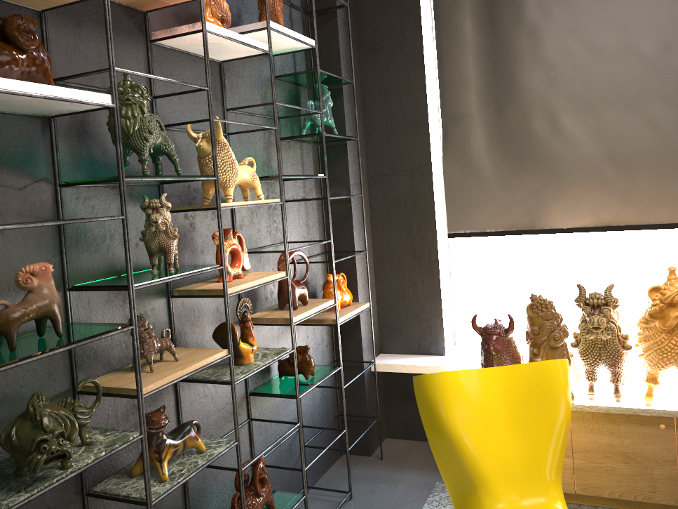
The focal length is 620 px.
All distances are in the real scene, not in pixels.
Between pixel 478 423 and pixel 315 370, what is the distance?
1032 millimetres

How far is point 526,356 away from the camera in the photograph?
3.81 meters

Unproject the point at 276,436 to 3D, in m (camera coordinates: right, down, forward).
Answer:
(-0.32, 0.92, 3.23)

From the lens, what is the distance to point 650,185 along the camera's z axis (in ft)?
11.0

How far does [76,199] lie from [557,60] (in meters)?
2.70

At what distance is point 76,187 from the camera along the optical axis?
6.74 feet

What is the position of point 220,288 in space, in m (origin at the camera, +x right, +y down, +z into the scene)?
(-0.46, 0.13, 2.43)

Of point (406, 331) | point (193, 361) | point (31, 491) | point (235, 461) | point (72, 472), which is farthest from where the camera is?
point (406, 331)

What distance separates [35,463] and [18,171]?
841 mm

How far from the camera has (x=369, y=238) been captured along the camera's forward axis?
4025 mm

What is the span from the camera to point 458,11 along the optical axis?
12.0 feet

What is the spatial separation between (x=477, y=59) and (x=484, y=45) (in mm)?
91

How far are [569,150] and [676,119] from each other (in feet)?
1.82

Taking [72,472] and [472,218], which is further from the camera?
[472,218]

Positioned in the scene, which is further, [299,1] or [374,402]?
[374,402]

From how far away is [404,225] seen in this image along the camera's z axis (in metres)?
3.95

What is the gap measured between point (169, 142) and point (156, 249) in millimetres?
379

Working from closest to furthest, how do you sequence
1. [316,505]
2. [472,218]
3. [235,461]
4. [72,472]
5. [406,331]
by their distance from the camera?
[72,472], [235,461], [316,505], [472,218], [406,331]

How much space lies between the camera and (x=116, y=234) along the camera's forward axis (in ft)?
7.29

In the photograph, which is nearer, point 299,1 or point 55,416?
point 55,416

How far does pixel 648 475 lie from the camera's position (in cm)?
299

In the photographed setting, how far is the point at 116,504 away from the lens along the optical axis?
221 centimetres

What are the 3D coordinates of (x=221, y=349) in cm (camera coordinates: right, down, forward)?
(-45, 36, 238)
